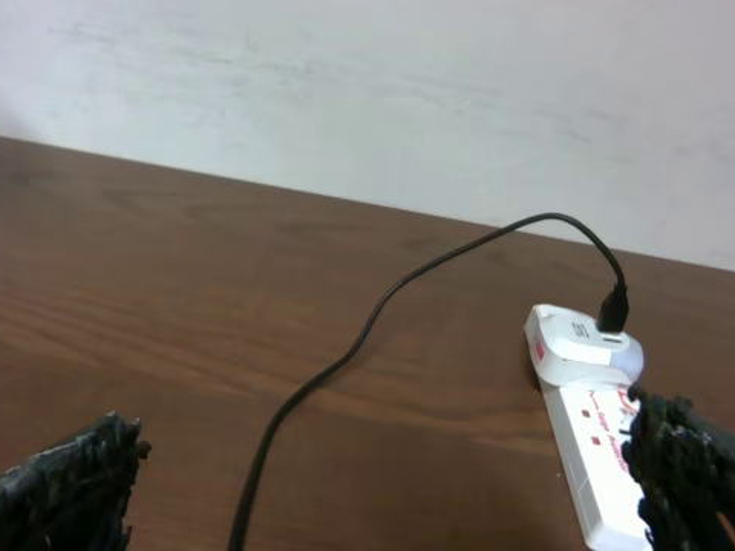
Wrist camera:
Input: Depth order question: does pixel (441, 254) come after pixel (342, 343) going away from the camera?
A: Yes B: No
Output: A
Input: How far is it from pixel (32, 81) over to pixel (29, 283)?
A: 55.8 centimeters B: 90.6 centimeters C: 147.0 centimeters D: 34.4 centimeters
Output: D
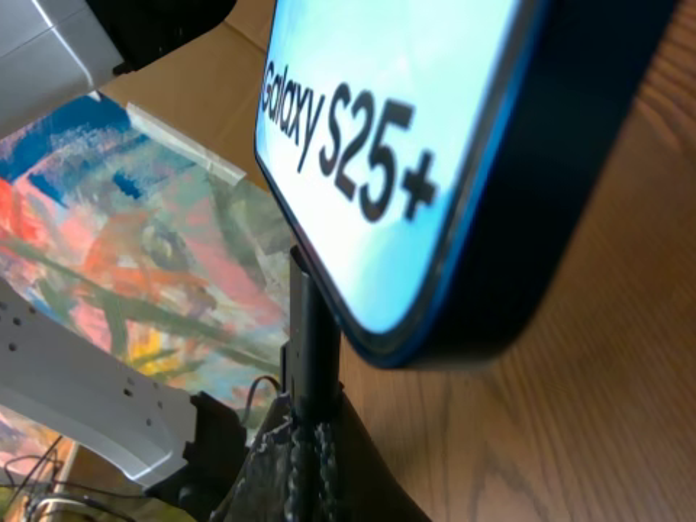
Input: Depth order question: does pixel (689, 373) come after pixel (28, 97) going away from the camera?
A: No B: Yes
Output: B
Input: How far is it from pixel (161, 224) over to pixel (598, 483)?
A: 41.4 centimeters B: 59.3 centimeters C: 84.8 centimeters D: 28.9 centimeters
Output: C
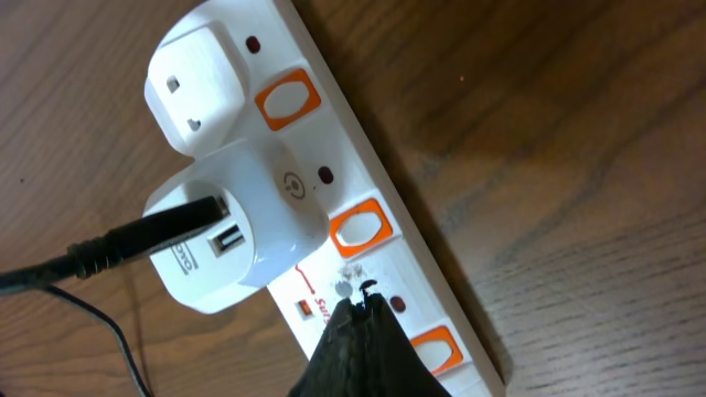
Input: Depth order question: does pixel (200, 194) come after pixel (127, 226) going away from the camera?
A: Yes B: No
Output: A
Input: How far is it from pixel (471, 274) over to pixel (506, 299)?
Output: 1.6 centimeters
